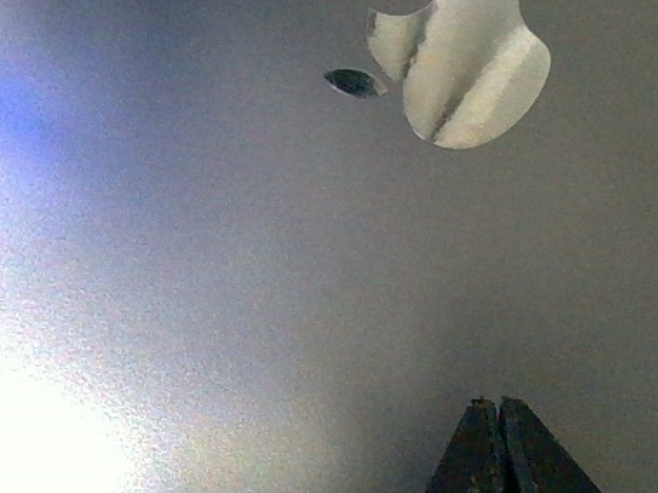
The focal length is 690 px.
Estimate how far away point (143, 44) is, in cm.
10.5
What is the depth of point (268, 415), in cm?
9.9
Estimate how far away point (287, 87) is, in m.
0.109
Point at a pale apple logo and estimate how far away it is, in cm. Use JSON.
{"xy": [462, 80], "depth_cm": 11.8}
